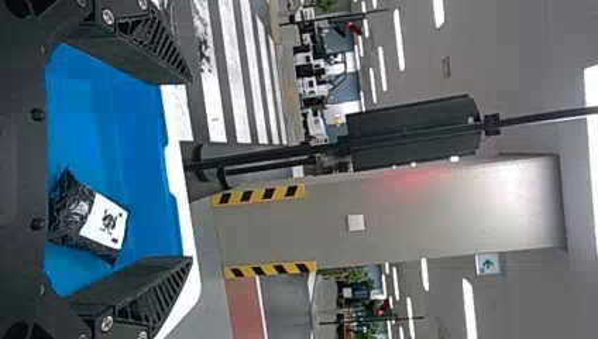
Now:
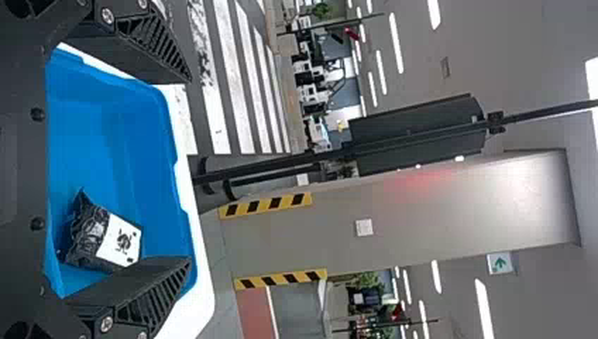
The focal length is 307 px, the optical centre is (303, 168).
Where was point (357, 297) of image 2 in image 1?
[346, 291]
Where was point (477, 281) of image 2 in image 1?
[464, 281]
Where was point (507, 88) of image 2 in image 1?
[505, 91]
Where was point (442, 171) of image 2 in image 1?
[436, 170]
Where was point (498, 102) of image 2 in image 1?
[496, 105]
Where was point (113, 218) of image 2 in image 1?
[99, 197]
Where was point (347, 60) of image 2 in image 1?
[349, 54]
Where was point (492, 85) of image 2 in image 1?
[492, 87]
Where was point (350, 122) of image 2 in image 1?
[347, 116]
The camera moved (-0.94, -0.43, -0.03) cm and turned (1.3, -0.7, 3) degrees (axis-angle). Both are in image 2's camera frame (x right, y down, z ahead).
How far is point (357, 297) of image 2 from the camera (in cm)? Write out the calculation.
Match in image 1: (346, 291)
Lens distortion: small
With the camera's turn undone = (346, 291) rotated by (-1.3, 0.7, -3) degrees = (357, 297)
Shift in x = 357 - 357 = 0 px, too small to triangulate
Depth by eye ~ 869.2 cm
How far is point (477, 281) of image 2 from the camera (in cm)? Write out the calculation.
Match in image 1: (464, 281)
Lens distortion: small
With the camera's turn undone = (464, 281) rotated by (-1.3, 0.7, -3) degrees = (476, 281)
Shift in x = 476 - 477 = -1 px, too small to triangulate
Depth by eye ~ 422.6 cm
